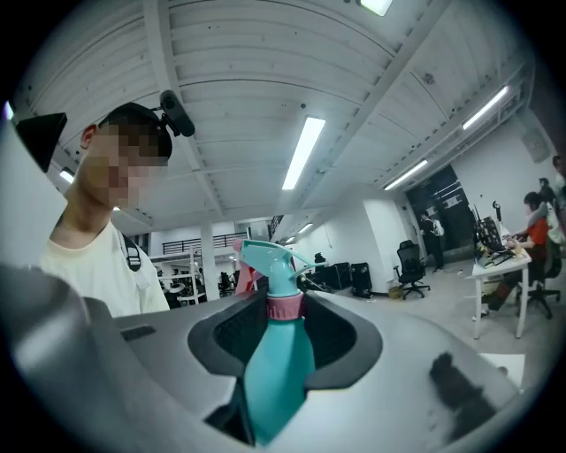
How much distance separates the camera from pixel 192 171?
157.5 centimetres

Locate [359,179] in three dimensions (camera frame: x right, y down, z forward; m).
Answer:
(1.839, -1.196, 3.039)

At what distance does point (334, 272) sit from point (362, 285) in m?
0.859

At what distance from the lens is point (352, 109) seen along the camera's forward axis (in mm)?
1269

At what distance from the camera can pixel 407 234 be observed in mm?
3073

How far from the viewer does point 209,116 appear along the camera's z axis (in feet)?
3.556

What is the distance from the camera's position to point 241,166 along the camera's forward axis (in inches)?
74.21

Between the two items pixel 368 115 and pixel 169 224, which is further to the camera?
pixel 169 224

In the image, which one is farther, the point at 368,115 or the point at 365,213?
the point at 365,213

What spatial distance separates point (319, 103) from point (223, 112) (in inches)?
42.62

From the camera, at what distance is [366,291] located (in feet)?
9.394

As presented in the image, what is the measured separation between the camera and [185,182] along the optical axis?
1950 mm

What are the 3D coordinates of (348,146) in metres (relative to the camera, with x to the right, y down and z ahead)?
(0.918, -1.183, 1.702)

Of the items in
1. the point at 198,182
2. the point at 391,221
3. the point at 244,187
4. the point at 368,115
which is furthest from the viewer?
the point at 391,221

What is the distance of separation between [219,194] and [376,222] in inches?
143.13

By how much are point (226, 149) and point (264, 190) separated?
1.300 meters

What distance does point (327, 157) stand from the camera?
6.940 feet
